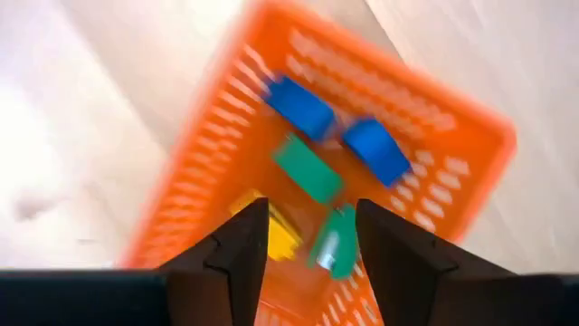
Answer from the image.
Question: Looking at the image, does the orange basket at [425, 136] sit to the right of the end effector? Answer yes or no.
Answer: yes

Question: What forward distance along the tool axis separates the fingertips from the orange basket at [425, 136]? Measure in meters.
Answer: 0.051 m

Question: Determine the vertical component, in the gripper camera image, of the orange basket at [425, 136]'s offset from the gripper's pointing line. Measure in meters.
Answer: up 0.016 m

